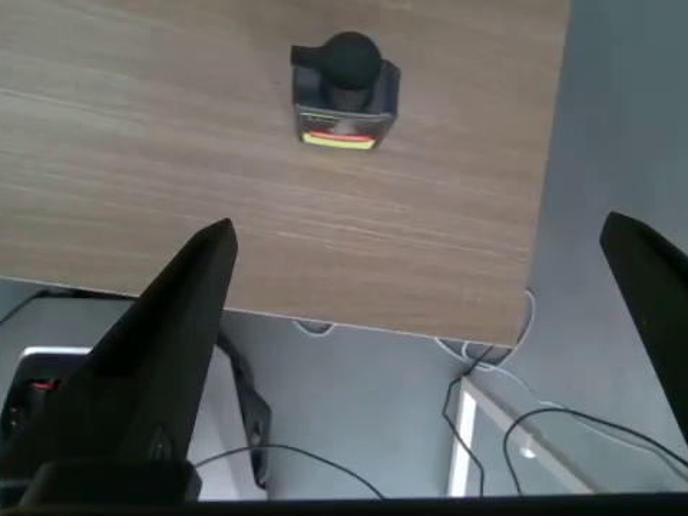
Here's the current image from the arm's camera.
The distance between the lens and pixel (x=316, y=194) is 35.9 centimeters.
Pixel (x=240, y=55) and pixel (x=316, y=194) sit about 11.6 centimeters from each other.
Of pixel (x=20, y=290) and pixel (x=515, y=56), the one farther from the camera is pixel (x=20, y=290).
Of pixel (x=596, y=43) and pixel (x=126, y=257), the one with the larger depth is pixel (x=596, y=43).
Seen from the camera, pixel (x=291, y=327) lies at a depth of 108.6 centimeters.
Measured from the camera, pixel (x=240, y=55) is 35.1 centimeters away.
